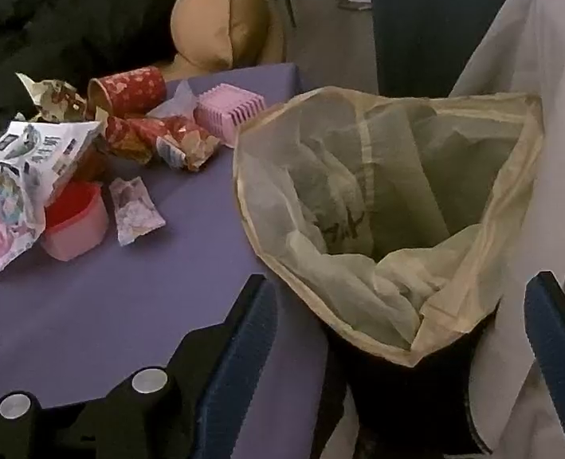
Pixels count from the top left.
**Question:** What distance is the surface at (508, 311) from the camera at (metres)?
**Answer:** 0.276 m

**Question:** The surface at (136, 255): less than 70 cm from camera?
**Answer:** Yes

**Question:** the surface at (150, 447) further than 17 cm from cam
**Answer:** No

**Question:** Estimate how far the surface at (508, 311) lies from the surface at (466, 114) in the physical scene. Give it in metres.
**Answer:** 0.214 m

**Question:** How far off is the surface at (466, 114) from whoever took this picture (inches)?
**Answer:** 16.4 in

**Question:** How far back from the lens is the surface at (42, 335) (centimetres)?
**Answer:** 30.6 cm

